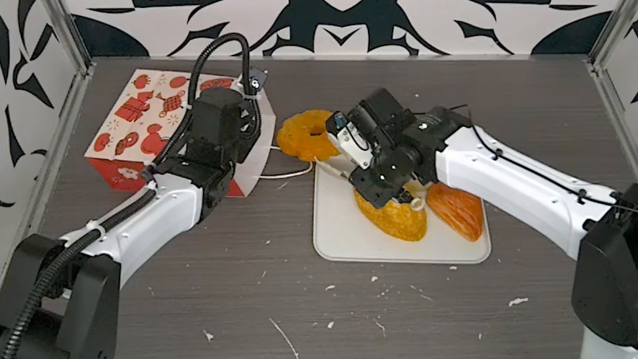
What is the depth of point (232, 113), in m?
0.71
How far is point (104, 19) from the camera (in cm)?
120.3
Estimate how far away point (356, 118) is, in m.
0.72
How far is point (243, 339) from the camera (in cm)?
85.1
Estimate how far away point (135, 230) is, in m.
0.54
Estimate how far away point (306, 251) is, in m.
0.94
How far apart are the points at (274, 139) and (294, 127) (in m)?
0.04
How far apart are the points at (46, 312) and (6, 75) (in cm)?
65.6
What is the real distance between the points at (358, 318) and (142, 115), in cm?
50.6
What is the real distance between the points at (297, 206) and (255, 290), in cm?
16.1
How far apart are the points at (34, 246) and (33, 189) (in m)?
0.69
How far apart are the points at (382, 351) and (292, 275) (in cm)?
18.6
